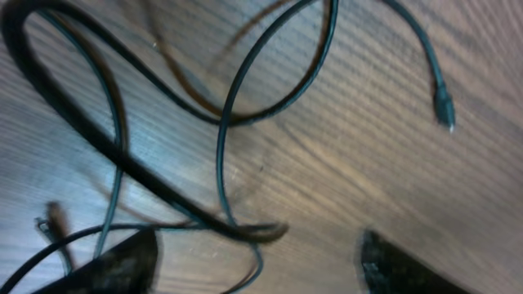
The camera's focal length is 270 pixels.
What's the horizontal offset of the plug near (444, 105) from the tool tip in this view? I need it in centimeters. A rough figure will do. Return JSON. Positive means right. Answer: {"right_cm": 14}
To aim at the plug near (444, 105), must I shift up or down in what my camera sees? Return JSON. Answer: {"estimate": "up"}
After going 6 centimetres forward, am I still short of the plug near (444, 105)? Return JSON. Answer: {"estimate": true}
